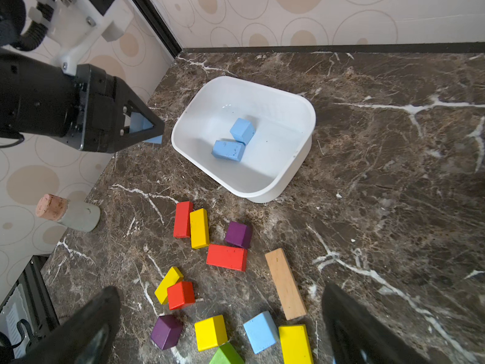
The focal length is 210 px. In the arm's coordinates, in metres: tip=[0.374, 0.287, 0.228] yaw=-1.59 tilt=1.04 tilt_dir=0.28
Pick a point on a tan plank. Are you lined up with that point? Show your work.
Tan plank: pixel (292, 301)
Where the gripper would land if lowered straight down: (295, 300)
Offset right in the picture ~ -0.005 m
Offset up in the picture ~ -0.002 m
Picture right, in the arm's axes = (cos(yaw), sin(yaw)) = (cos(-1.59), sin(-1.59)) = (-0.019, -1.000)
Picture up, in the arm's axes = (-sin(yaw), cos(yaw)) = (1.000, -0.019)
Move = offset right * picture right + offset up * picture up = -0.005 * (-0.019, -1.000) + (-0.002) * (1.000, -0.019) = (-0.002, 0.005) m
Target = tip + move = (0.374, 0.287) + (-0.002, 0.005) = (0.372, 0.292) m
Distance to move = sqrt((-0.002)**2 + 0.005**2) = 0.005 m
Lined up (within 0.02 m)? 0.005 < 0.02, so yes
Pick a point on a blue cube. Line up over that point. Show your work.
Blue cube: pixel (261, 328)
Where the gripper would land if lowered straight down: (295, 300)
Offset right in the picture ~ -0.041 m
Offset up in the picture ~ -0.028 m
Picture right, in the arm's axes = (cos(yaw), sin(yaw)) = (cos(-1.59), sin(-1.59)) = (-0.019, -1.000)
Picture up, in the arm's axes = (-sin(yaw), cos(yaw)) = (1.000, -0.019)
Move = offset right * picture right + offset up * picture up = -0.041 * (-0.019, -1.000) + (-0.028) * (1.000, -0.019) = (-0.027, 0.042) m
Target = tip + move = (0.374, 0.287) + (-0.027, 0.042) = (0.347, 0.329) m
Distance to move = sqrt((-0.027)**2 + 0.042**2) = 0.050 m
Already lined up (within 0.02 m)? 0.050 >= 0.02, so no
